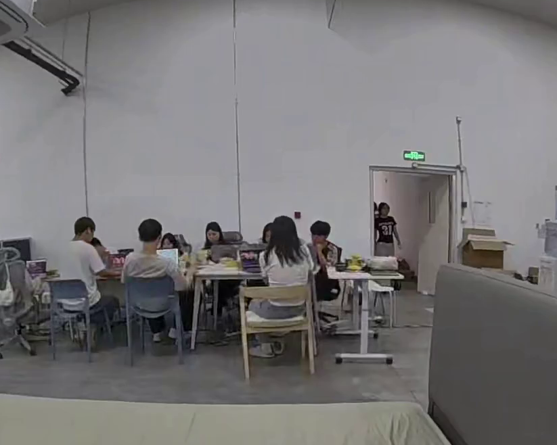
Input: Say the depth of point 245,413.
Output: Looks like 118.4cm.
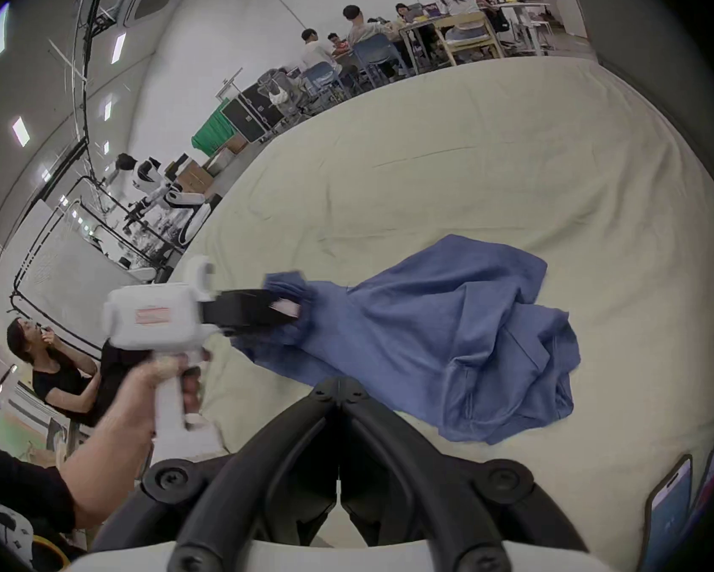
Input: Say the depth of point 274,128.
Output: Looks like 447.6cm.
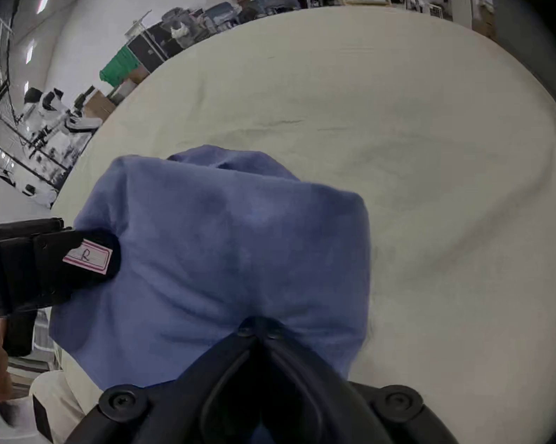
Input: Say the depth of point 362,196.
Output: Looks like 12.4cm.
